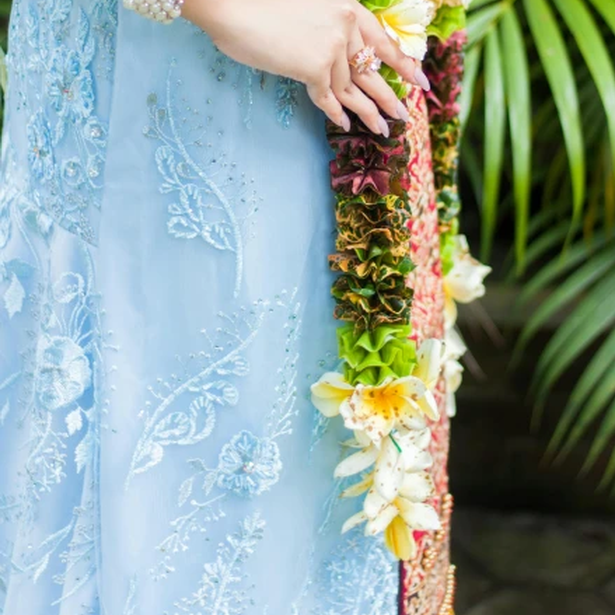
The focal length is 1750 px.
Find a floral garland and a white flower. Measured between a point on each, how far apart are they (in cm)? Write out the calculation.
Floral garland: at (357, 157), depth: about 117.9 cm
White flower: at (384, 398), depth: about 119.8 cm
Offset across the image: about 16.6 cm
Depth offset = 119.8 - 117.9 = 1.9 cm
Total distance = sqrt(offset across the image^2 + depth offset^2) = sqrt(16.6^2 + 1.9^2) = 16.7 cm
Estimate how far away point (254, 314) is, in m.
1.169
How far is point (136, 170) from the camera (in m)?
1.154
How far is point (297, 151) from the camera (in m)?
1.175
